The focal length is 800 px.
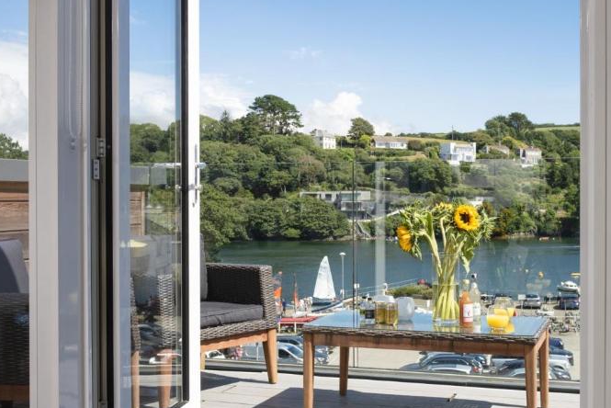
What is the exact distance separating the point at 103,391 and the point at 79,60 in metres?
1.17

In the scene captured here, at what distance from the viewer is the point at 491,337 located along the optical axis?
344 cm

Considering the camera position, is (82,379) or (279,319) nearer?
(82,379)

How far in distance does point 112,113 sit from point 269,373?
2184 mm

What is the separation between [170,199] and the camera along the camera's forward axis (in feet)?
11.1

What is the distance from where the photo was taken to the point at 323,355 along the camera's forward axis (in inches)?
203

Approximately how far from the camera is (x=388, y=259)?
16.4ft

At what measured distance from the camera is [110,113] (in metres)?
2.93

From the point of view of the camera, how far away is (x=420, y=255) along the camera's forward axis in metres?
4.59

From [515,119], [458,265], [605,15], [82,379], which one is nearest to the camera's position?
[605,15]

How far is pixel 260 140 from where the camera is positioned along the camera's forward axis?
23.6 feet

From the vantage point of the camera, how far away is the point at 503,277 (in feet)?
15.4

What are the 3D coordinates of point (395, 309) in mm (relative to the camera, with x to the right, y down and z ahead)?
(434, 508, 3818)

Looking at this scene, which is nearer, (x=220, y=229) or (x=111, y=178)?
(x=111, y=178)

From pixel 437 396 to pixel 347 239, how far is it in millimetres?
1319

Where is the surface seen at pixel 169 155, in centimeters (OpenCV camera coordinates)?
(-56, -20, 338)

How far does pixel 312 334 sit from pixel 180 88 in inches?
50.7

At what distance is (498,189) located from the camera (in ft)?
16.2

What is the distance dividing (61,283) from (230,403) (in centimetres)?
166

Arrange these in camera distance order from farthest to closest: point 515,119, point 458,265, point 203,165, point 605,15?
point 515,119
point 458,265
point 203,165
point 605,15

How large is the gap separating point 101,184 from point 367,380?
234 centimetres

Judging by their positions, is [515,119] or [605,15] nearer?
[605,15]

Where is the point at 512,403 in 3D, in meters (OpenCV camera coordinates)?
(1.06, 1.03, 4.02)
